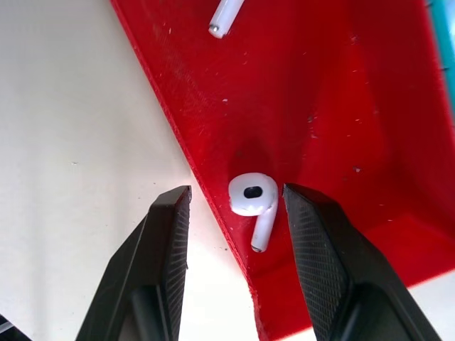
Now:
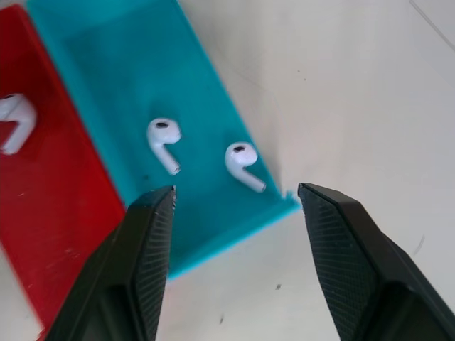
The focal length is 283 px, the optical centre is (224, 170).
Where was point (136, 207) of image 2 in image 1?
on the gripper
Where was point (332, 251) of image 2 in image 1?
on the gripper
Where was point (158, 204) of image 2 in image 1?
on the gripper
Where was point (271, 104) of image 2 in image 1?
out of view
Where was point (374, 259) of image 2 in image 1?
on the gripper
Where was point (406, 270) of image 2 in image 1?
on the gripper
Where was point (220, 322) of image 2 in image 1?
out of view
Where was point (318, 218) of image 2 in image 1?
on the gripper
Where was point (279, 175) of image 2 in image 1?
out of view
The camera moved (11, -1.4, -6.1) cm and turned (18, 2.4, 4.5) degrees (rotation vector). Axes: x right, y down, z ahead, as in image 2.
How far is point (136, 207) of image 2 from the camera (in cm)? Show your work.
Same point in image 1: it moves with the camera, so can't triangulate
Depth ~ 7.8 cm
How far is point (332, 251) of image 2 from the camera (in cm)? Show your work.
Same point in image 1: it moves with the camera, so can't triangulate
Depth ~ 7.6 cm
